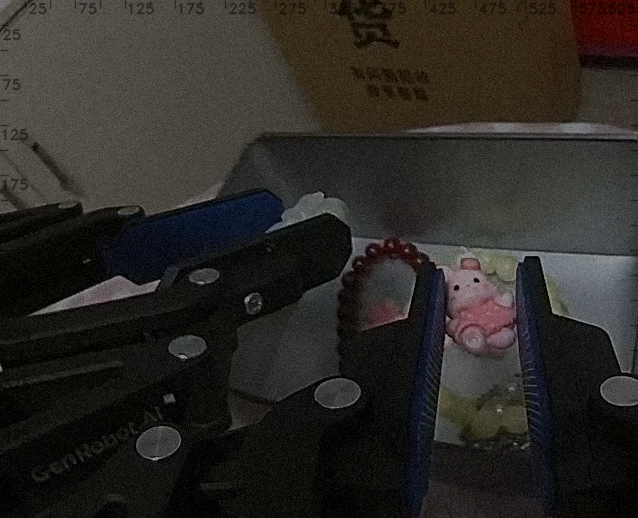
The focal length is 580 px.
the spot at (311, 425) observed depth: 7.6 cm
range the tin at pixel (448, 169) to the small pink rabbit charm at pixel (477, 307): 5.2 cm
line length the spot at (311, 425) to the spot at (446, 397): 13.1 cm
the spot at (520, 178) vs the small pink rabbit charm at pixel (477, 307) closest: the spot at (520, 178)
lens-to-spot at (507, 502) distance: 17.1 cm
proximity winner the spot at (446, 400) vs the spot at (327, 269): the spot at (327, 269)
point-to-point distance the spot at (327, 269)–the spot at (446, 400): 7.1 cm
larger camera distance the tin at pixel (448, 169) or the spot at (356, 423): the tin at pixel (448, 169)
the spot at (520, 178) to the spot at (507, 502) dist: 10.7 cm
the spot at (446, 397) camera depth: 19.6 cm
